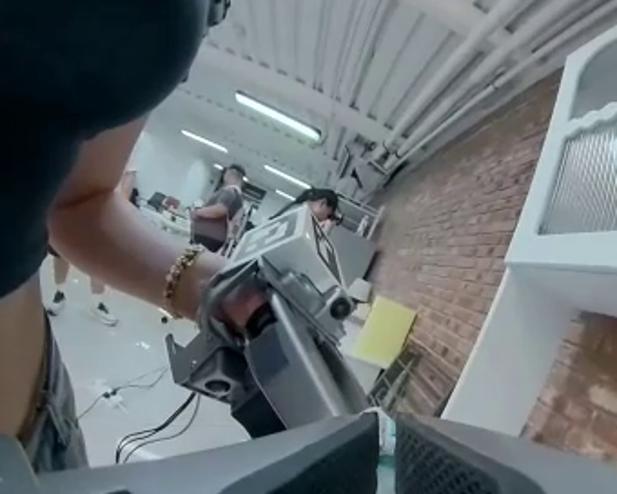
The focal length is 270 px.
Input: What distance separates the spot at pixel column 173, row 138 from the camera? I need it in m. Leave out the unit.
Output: 4.21
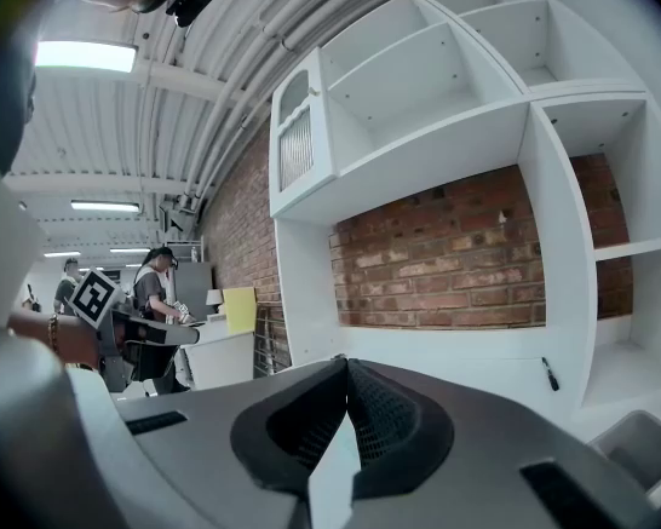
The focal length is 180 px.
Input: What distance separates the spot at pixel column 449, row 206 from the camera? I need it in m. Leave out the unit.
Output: 0.50
